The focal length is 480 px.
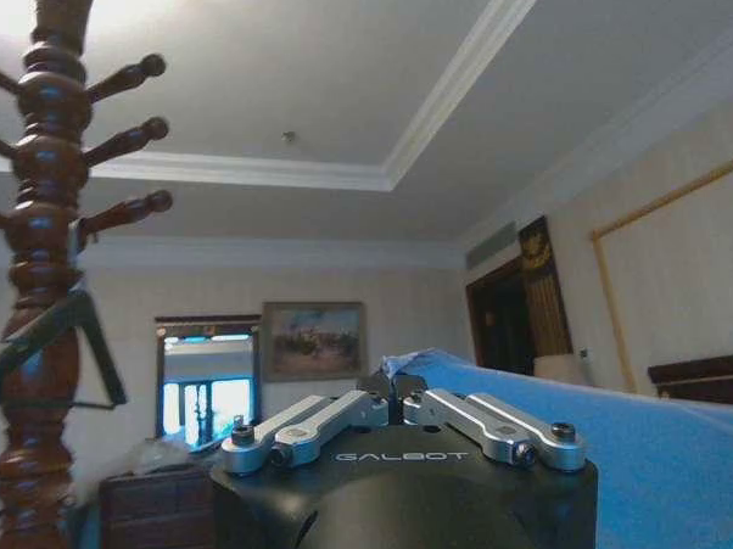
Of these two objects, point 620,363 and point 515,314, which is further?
point 515,314

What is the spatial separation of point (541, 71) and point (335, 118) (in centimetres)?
104.1

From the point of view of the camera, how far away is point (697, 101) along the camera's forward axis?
7.282 ft

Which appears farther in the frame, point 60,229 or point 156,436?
point 156,436

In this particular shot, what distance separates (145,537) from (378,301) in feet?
7.473

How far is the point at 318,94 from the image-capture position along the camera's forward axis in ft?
7.745

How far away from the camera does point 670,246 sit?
2.345 m

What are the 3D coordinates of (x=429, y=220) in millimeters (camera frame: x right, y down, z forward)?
(494, -422, 3783)

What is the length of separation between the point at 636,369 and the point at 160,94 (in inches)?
109.09

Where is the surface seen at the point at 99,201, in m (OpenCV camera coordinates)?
(-1.641, -0.449, 2.910)

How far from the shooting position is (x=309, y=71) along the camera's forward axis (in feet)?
7.195

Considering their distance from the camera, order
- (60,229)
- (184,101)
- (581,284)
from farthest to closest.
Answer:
(581,284), (184,101), (60,229)

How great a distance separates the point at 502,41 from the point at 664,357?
1699 millimetres

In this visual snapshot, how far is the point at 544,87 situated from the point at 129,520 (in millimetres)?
3162

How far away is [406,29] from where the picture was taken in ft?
6.590

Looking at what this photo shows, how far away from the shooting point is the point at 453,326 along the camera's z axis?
4150 mm

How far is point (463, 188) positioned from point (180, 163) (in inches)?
71.48

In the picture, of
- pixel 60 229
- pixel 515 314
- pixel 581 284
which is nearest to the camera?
pixel 60 229

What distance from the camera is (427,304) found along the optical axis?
4.135m

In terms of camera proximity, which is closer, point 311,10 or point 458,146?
point 311,10

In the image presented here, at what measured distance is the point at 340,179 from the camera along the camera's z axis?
10.091 ft

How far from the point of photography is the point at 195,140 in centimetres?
262.3

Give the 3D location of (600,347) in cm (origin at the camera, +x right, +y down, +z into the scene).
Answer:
(135.1, 42.1, 276.1)
